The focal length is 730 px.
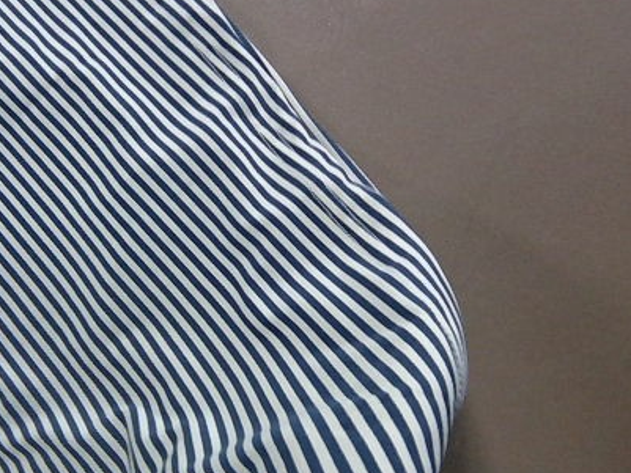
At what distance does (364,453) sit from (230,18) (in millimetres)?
221

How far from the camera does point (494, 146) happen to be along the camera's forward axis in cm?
32.3

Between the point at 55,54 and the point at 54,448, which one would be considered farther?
the point at 55,54

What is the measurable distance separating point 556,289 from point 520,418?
5.5 centimetres

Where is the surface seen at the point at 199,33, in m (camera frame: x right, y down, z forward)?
(-0.054, -0.093, 0.335)

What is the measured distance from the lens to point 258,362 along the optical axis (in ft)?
0.905

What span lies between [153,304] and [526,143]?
174 mm

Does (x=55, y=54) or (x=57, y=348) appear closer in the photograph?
(x=57, y=348)

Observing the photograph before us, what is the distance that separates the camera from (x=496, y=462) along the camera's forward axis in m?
0.290

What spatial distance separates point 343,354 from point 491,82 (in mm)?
146

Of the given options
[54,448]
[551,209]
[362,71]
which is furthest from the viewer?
[362,71]

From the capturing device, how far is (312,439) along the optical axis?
0.779ft

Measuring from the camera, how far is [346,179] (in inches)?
12.11

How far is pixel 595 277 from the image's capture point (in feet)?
1.001

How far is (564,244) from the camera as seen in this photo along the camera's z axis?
310mm

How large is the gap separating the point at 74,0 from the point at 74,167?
8.8 centimetres

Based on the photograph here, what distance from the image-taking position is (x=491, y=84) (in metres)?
0.330

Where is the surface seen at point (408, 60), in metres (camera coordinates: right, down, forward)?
(0.042, -0.080, 0.337)

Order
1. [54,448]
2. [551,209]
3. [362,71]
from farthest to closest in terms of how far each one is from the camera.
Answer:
[362,71] → [551,209] → [54,448]

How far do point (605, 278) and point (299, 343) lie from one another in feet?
0.425

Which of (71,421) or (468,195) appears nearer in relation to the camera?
(71,421)

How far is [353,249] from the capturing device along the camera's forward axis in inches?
11.44

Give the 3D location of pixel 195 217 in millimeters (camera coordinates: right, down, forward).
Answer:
(-51, -8, 306)
